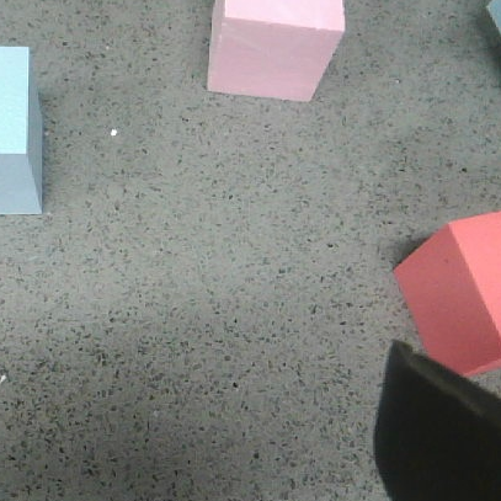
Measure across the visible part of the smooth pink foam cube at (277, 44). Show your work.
True size ≈ 6.6 cm
Endpoints: (211, 44), (336, 44)
Size in pixels = 336 - 211 = 125 px
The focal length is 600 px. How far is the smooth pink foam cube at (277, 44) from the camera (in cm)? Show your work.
Depth = focal length · true size / size in pixels = 600 · 6.6 / 125 = 31.7 cm
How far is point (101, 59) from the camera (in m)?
0.364
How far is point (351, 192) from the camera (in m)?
0.340
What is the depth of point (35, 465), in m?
0.273
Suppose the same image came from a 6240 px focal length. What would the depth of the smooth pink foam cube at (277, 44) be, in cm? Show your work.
Depth = focal length · true size / size in pixels = 6240 · 6.6 / 125 = 329.5 cm
